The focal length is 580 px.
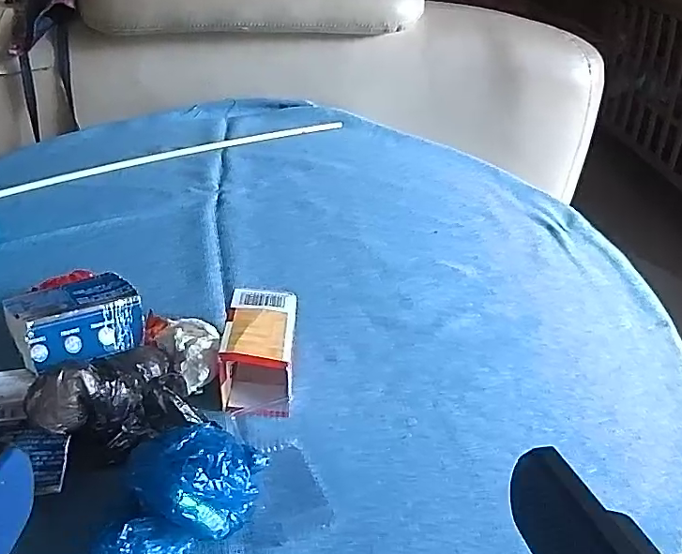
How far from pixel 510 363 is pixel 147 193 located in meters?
0.431

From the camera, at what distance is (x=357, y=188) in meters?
0.684

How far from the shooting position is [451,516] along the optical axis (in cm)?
33.3

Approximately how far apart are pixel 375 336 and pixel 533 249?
24.5 cm

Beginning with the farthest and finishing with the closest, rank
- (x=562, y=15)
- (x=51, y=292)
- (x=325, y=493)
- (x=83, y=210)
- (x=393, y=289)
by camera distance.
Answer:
1. (x=562, y=15)
2. (x=83, y=210)
3. (x=393, y=289)
4. (x=51, y=292)
5. (x=325, y=493)

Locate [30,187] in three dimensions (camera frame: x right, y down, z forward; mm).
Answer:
(-371, -109, 617)

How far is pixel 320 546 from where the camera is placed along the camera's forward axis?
0.306 meters

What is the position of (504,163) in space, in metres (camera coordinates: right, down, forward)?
(0.282, -0.191, 0.946)

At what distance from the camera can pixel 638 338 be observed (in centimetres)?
49.5

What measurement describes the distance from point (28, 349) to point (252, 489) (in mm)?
176

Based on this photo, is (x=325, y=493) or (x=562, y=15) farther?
(x=562, y=15)

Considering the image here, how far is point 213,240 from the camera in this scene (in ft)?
1.831

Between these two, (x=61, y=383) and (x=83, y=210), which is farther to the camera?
(x=83, y=210)

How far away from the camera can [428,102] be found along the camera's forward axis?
887 millimetres

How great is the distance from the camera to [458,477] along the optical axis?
0.358 metres

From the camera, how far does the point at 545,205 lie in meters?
0.703

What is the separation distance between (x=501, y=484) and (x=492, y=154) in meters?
0.688

